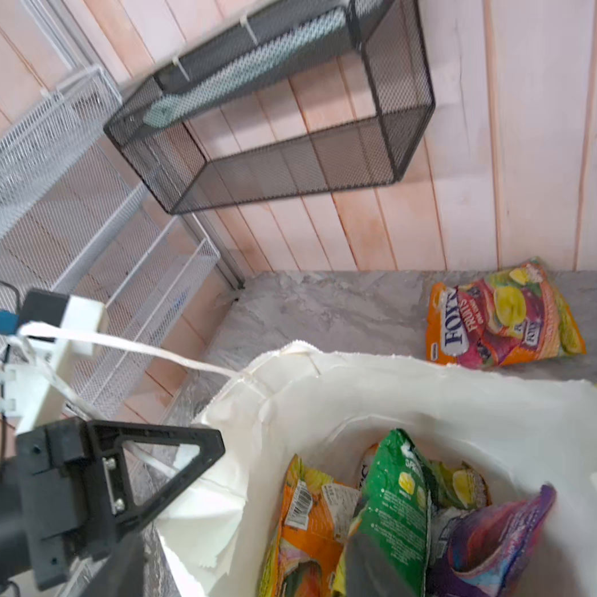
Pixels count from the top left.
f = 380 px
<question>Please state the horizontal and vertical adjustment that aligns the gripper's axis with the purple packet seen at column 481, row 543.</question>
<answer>15.6cm to the right, 13.5cm down</answer>
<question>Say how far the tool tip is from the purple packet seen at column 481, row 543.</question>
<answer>23.0cm</answer>
